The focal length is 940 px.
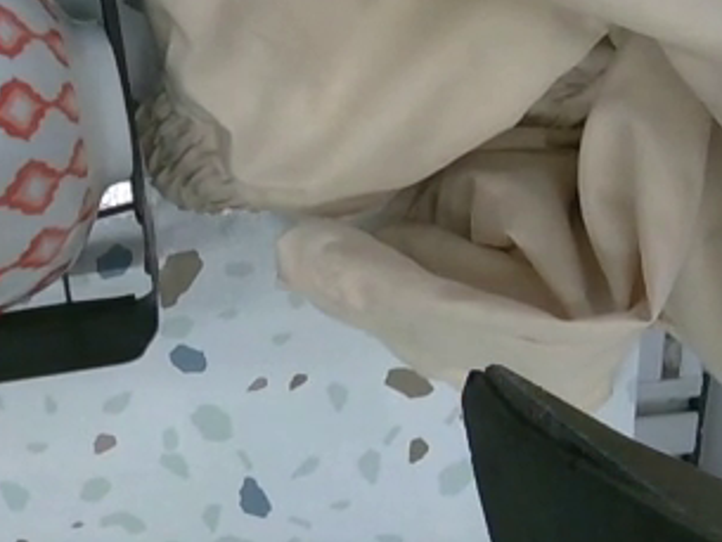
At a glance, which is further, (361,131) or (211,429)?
(211,429)

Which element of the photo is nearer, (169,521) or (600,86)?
(600,86)

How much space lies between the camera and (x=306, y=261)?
11.03 inches

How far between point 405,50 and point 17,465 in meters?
0.239

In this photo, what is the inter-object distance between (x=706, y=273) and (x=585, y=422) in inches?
8.04

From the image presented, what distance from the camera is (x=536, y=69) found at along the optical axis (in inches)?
10.84

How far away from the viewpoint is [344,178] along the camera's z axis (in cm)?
28.7

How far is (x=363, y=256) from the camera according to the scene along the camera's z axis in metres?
0.275

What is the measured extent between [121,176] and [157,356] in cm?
12.5

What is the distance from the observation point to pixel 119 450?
0.386 meters

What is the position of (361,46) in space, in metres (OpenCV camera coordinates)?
(-0.001, -0.067, 0.281)

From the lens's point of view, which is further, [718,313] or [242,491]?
[242,491]

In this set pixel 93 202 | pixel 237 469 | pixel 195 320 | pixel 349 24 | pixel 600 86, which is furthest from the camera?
pixel 237 469

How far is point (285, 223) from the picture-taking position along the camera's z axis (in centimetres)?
36.1

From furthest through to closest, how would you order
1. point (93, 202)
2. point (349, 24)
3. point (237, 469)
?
1. point (237, 469)
2. point (349, 24)
3. point (93, 202)

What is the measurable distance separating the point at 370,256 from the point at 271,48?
0.223ft

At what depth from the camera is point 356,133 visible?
0.928 feet

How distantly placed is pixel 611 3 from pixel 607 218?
7.3cm

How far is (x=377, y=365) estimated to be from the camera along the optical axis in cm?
39.1

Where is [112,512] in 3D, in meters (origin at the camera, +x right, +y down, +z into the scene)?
(-0.108, 0.105, 0.396)

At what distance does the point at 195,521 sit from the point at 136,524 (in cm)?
2.6

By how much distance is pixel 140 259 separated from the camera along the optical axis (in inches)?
14.01

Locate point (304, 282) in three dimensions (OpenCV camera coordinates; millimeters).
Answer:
(-18, 4, 282)
